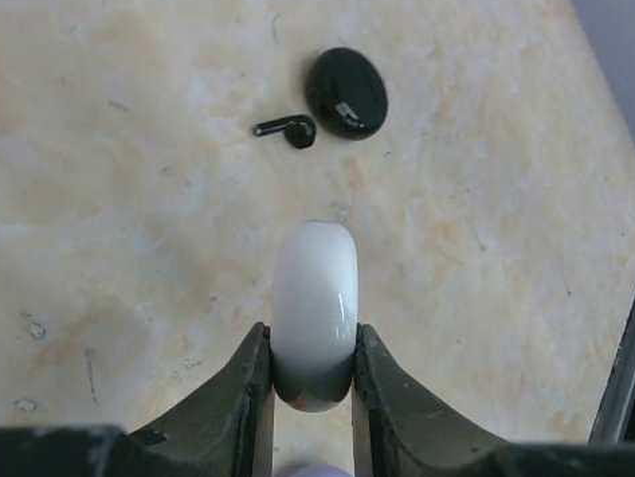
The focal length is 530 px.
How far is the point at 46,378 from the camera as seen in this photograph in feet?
0.556

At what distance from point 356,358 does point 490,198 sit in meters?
0.285

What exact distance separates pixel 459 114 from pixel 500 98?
0.213 feet

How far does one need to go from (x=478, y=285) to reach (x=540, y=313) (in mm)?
76

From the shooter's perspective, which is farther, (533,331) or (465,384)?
(533,331)

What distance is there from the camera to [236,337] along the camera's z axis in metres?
0.218

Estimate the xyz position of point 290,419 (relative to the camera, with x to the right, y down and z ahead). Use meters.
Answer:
(-0.012, 0.080, 0.226)

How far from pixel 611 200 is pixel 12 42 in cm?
51.8

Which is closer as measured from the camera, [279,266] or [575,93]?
[279,266]

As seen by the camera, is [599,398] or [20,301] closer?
[20,301]

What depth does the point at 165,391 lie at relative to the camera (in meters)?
0.194

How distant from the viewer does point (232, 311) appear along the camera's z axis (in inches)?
8.68

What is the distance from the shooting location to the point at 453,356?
308 mm

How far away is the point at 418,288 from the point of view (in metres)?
0.301

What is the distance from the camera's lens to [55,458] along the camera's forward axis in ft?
0.112

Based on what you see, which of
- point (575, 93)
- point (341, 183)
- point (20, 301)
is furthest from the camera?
point (575, 93)

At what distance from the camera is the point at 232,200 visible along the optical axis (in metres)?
0.234

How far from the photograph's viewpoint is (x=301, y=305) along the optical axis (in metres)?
0.115

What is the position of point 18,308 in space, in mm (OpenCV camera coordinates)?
(-99, 23, 169)

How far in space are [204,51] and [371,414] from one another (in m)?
0.200

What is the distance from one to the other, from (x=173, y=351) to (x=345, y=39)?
8.07 inches

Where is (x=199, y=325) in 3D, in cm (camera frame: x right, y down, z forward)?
(-4.7, 3.5, 20.9)

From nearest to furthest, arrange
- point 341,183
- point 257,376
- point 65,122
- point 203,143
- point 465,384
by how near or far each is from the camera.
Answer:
point 257,376
point 65,122
point 203,143
point 341,183
point 465,384
